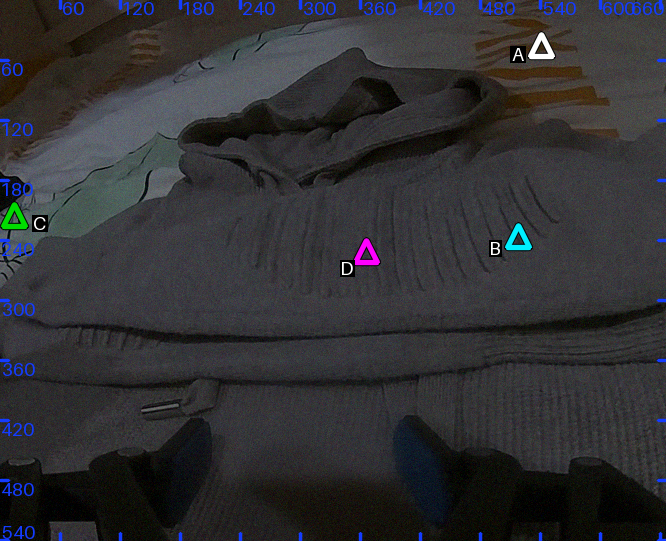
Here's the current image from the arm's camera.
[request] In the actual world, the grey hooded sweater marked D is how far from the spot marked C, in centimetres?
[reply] 51.1 centimeters
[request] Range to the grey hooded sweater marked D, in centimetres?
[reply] 21.2 centimeters
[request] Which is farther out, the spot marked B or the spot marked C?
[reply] The spot marked C
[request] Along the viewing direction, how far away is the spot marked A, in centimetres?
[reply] 39.5 centimeters
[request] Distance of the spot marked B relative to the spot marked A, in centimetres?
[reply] 30.1 centimeters
